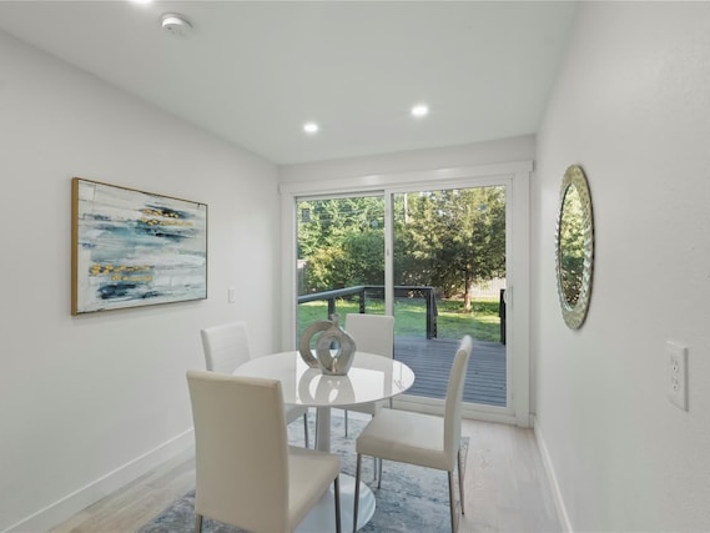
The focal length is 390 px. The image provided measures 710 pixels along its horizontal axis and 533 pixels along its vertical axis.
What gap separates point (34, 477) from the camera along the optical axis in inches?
75.0

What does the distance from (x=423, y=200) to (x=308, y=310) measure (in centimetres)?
167

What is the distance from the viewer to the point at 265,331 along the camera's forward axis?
3.89 metres

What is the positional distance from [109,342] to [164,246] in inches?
27.7

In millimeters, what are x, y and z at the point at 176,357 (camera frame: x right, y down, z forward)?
(-1293, 659, 2785)

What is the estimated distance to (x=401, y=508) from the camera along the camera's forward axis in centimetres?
219

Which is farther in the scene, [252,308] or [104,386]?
[252,308]

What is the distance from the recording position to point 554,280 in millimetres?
2325

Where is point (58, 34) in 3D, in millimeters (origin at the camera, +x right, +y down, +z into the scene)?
(-1411, -1102, 1813)

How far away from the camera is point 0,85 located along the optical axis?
5.82ft

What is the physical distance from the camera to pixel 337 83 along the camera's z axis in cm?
232

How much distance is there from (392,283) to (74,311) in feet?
8.36

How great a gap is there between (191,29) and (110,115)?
0.91 metres

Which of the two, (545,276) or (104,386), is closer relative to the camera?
(104,386)

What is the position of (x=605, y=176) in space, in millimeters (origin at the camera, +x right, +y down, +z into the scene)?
(845, -303, 1341)

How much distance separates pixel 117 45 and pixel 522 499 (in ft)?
10.7

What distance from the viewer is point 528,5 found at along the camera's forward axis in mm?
1661

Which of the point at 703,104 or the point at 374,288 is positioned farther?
the point at 374,288

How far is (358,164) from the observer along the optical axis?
3842mm

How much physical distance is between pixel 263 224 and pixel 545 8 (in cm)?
287

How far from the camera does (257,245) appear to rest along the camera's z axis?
3772mm

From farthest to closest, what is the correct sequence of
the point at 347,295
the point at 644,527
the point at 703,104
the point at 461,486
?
the point at 347,295
the point at 461,486
the point at 644,527
the point at 703,104

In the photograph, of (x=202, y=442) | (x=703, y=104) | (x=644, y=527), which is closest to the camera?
(x=703, y=104)
